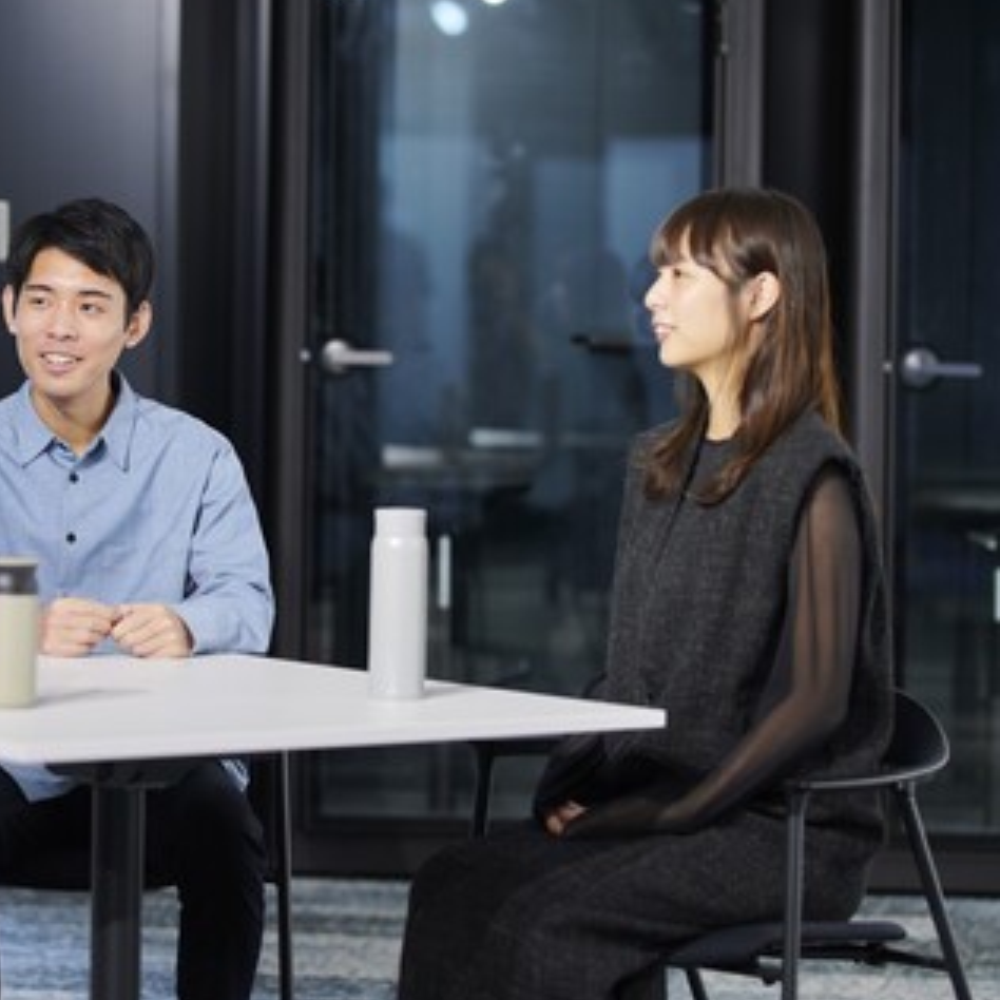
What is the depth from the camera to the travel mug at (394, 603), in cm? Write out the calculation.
Edges: (400, 506), (396, 699)
Actual size across the view ≈ 22.5 cm
Size in the image = √((400 − 396)² + (699 − 506)²) = 193 px
Focal length ≈ 4350 px
Depth = focal length × actual size ÷ size in the image = 4350 × 22.5 ÷ 193 = 507.1 cm
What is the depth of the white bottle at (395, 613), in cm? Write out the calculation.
Edges: (401, 506), (396, 699)
Actual size across the view ≈ 22.4 cm
Size in the image = √((401 − 396)² + (699 − 506)²) = 193 px
Depth = focal length × actual size ÷ size in the image = 4350 × 22.4 ÷ 193 = 504.9 cm
